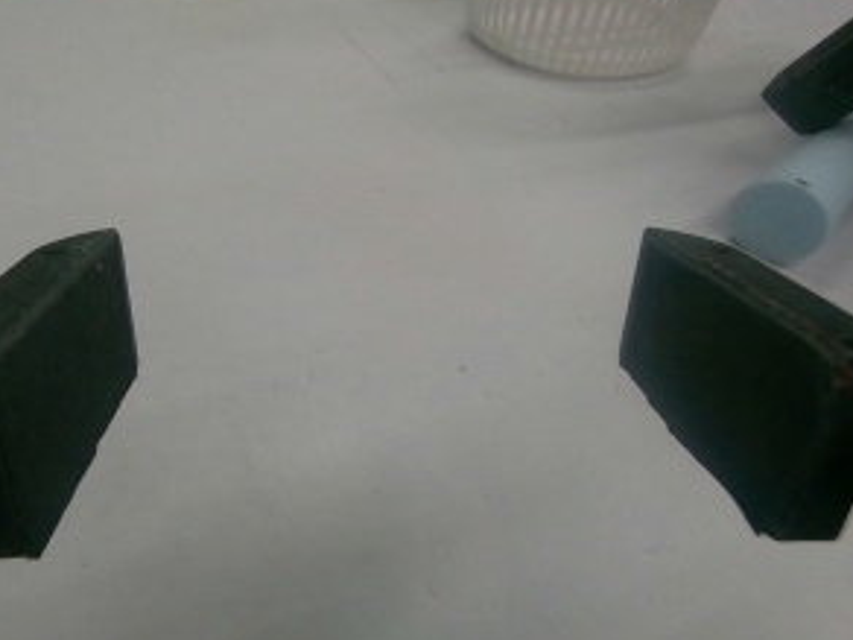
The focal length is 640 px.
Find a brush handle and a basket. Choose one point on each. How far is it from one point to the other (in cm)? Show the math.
Brush handle: at (804, 197), depth ≈ 20.5 cm
Basket: at (600, 16), depth ≈ 29.2 cm
Gap across the image ≈ 10.4 cm
Depth gap = 29.2 - 20.5 = 8.7 cm
Total distance = √(gap across the image² + depth gap²) = √(10.4² + 8.7²) = 13.6 cm
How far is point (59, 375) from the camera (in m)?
0.080
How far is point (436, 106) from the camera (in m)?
0.288
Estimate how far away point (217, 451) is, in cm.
15.3
